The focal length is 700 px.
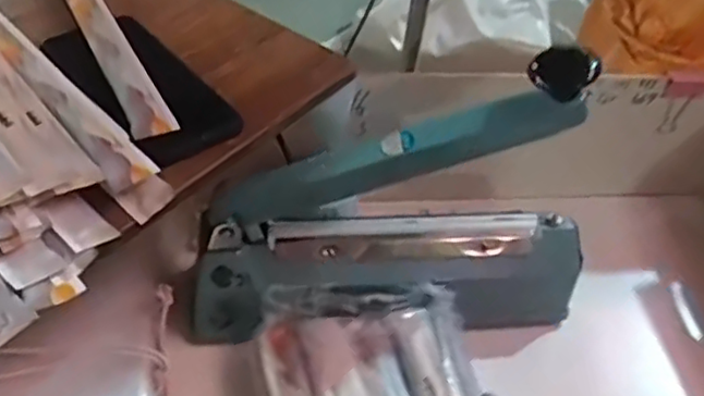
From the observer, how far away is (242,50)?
1.856ft

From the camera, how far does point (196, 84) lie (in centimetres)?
50.3

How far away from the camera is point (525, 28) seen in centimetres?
170.5

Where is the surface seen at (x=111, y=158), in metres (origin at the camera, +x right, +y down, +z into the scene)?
(-0.149, -0.025, 0.431)

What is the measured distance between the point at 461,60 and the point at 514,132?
1129 mm

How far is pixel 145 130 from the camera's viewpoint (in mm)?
463

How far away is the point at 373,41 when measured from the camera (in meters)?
1.748

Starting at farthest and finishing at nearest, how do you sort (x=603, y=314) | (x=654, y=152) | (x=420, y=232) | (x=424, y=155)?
(x=654, y=152) → (x=603, y=314) → (x=420, y=232) → (x=424, y=155)

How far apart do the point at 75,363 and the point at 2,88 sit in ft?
0.624

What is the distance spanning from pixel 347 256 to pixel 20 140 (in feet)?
0.783

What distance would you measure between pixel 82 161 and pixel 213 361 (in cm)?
19.4

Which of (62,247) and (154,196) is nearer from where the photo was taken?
(62,247)

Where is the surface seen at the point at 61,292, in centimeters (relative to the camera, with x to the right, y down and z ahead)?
(-15.7, 5.1, 37.7)

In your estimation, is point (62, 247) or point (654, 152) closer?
point (62, 247)

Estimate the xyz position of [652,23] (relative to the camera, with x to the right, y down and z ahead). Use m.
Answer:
(0.315, -0.183, 0.729)

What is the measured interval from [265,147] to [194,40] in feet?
0.349

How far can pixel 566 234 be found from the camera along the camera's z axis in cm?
56.0

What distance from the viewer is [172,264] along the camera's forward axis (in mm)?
593

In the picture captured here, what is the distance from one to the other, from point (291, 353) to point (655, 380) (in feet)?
0.983

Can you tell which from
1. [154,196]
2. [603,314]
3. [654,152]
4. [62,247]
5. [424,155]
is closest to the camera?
[62,247]

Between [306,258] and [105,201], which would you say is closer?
[105,201]

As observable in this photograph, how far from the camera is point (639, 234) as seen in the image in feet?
2.267

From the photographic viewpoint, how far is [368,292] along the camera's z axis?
525 millimetres
